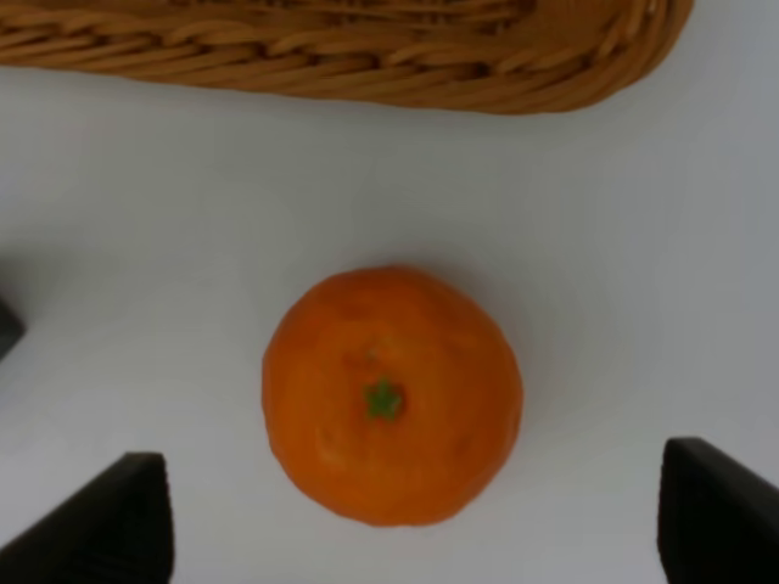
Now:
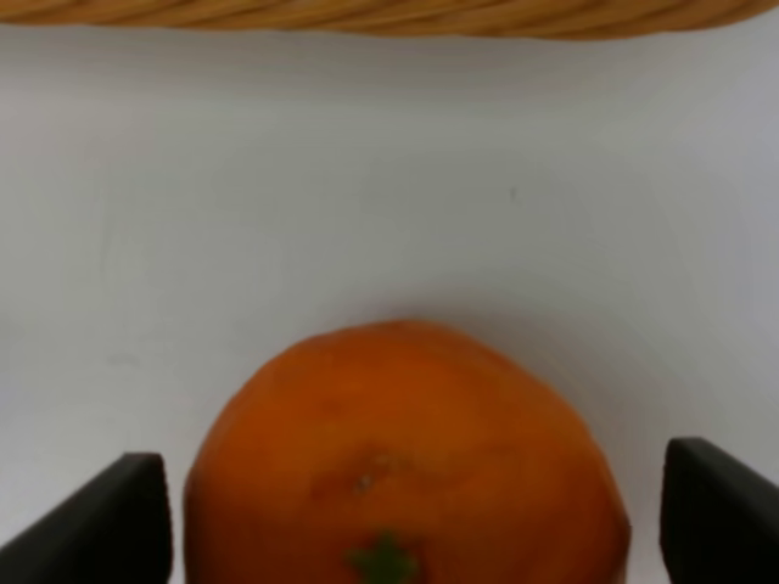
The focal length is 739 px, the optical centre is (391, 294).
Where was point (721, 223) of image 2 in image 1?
[589, 202]
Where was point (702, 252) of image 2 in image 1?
[577, 222]
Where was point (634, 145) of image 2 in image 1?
[535, 148]
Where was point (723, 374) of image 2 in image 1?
[586, 302]
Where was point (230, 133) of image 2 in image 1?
[260, 131]
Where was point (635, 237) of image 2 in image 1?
[533, 211]
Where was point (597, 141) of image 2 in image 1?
[510, 145]
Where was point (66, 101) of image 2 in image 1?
[146, 105]
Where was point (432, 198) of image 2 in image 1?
[398, 181]
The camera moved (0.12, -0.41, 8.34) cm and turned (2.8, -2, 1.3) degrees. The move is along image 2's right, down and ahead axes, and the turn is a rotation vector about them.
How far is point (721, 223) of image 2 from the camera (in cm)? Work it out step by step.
In image 1: (589, 202)
Lens distortion: small
With the camera's turn undone = (589, 202) rotated by (-2.8, 2, -1.3) degrees = (614, 233)
Shift in x = 614 - 721 = -107 px
Pixels from centre = 614 - 391 = 223 px
Depth = (focal length · move right - pixels from centre · move ahead) / shift = (739 · 0.12 - 223 · 8.34) / (-107) = (88.68 - 1859.82) / (-107) = -1771.14 / (-107) = 16.6 cm
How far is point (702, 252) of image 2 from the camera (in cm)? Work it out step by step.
In image 1: (577, 222)
Lens distortion: small
With the camera's turn undone = (577, 222) rotated by (-2.8, 2, -1.3) degrees = (603, 253)
Shift in x = 603 - 702 = -99 px
Pixels from centre = 603 - 391 = 212 px
Depth = (focal length · move right - pixels from centre · move ahead) / shift = (739 · 0.12 - 212 · 8.34) / (-99) = (88.68 - 1768.08) / (-99) = -1679.4 / (-99) = 17.0 cm
